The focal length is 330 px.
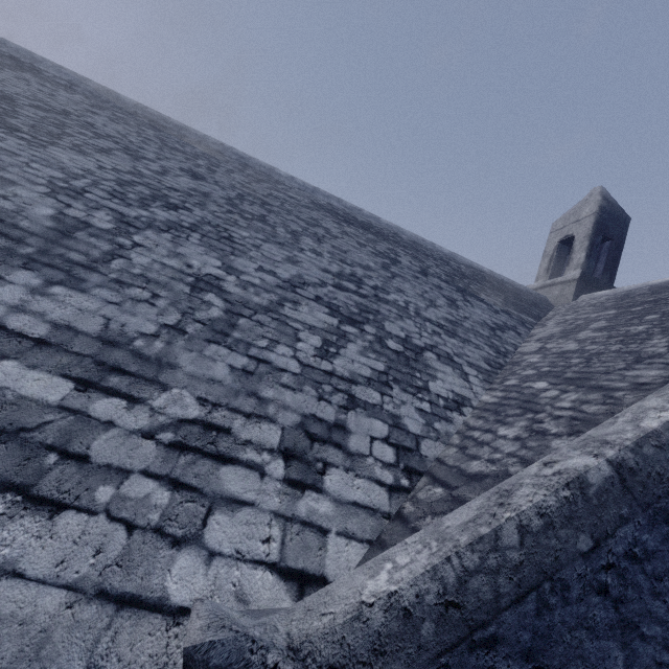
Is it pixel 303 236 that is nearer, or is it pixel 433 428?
pixel 433 428

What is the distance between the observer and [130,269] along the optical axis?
11.8 feet

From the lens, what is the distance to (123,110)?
25.4 ft

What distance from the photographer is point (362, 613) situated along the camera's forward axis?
159 cm

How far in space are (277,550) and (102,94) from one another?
1027 cm

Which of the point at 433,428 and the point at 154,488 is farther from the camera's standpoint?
the point at 433,428

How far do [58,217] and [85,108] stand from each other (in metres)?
5.02

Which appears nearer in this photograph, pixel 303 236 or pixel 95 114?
pixel 303 236

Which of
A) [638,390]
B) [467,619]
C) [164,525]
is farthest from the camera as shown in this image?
[638,390]

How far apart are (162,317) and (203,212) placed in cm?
259

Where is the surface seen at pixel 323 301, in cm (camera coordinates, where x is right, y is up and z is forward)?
(-15, 46, 467)

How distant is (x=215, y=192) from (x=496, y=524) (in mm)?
6314

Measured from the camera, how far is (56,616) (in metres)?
1.59

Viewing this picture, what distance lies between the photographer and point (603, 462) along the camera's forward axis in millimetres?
2000

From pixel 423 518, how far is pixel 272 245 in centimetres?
428

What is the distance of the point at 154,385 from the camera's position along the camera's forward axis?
2703mm

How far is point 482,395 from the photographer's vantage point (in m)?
4.53

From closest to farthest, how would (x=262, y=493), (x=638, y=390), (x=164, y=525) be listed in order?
1. (x=164, y=525)
2. (x=262, y=493)
3. (x=638, y=390)

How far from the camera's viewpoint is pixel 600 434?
7.39ft

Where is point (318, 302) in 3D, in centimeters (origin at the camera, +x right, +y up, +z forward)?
(-22, 44, 459)

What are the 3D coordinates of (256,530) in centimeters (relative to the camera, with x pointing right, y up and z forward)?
(-52, -130, 223)

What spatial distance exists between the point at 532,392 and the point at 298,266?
3584 millimetres

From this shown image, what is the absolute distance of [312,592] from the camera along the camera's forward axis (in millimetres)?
2094
